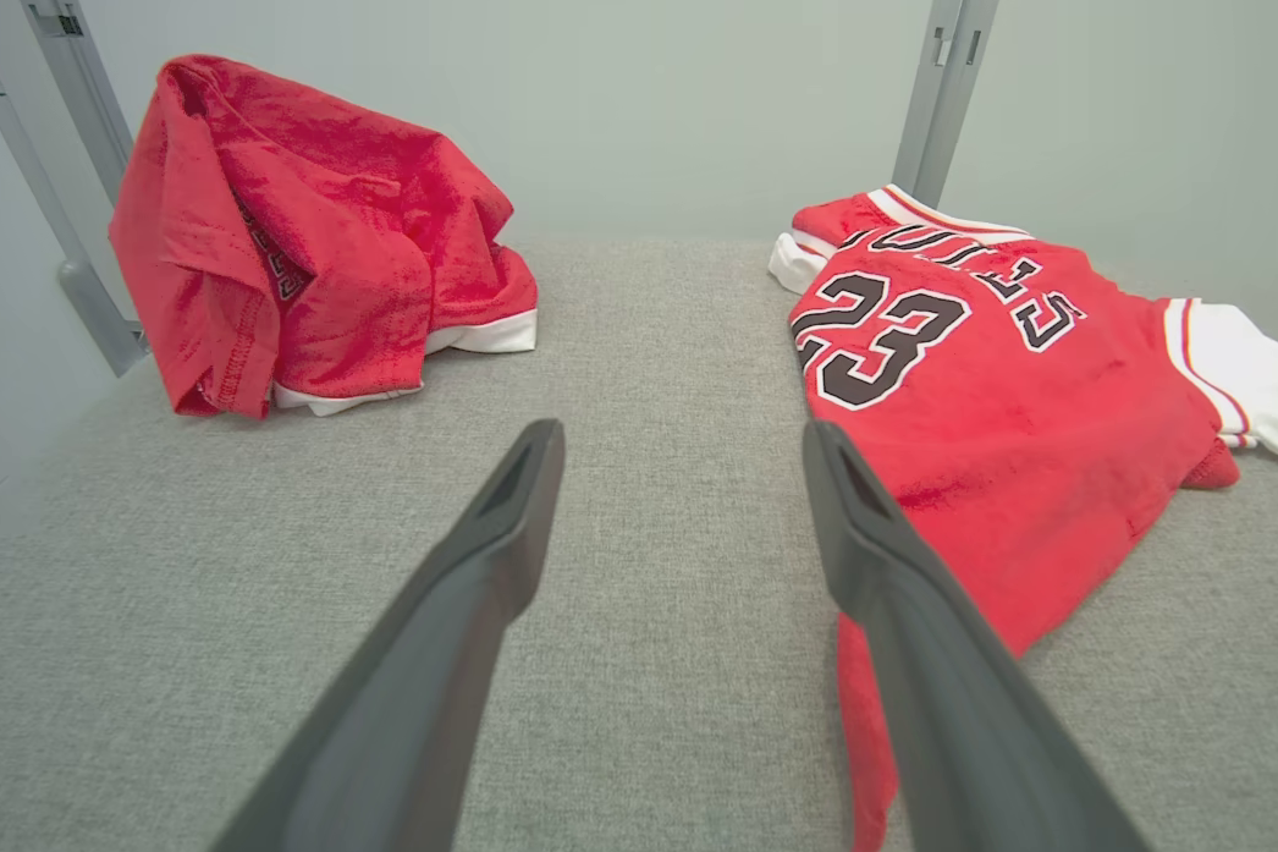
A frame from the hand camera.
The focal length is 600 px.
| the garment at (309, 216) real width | 16.3cm. |
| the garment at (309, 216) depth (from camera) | 25.6cm. |
